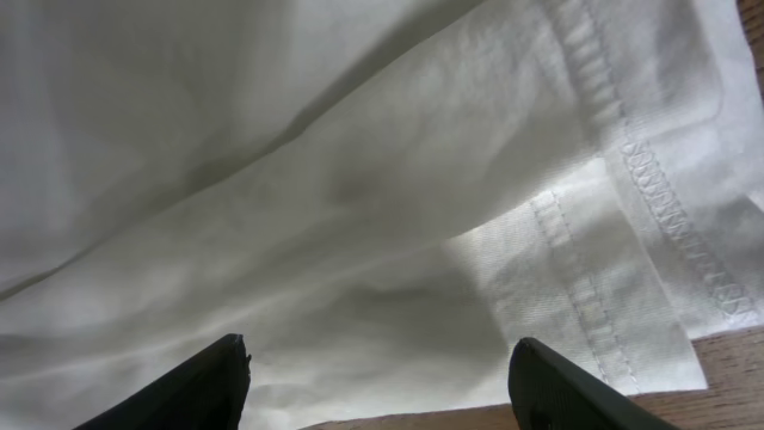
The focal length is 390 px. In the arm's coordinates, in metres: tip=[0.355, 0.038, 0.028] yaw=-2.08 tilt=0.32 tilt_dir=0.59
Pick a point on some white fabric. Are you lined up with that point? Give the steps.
White fabric: pixel (386, 184)
Where the gripper would land: (414, 281)
Offset right in the image: about -0.010 m
Offset up in the image: about 0.034 m
Image right, in the arm's axes = (cos(yaw), sin(yaw)) = (cos(-2.08), sin(-2.08)) = (-0.487, -0.873)
Image up, in the arm's axes = (-sin(yaw), cos(yaw)) = (0.873, -0.487)
Move = offset right * image right + offset up * image up = -0.010 * (-0.487, -0.873) + 0.034 * (0.873, -0.487) = (0.035, -0.008) m
New position = tip + move = (0.355, 0.038) + (0.035, -0.008) = (0.390, 0.030) m
Distance to move = sqrt(0.035^2 + (-0.008)^2) = 0.036 m
Lined up (within 0.02 m)? 0.036 >= 0.02, so no
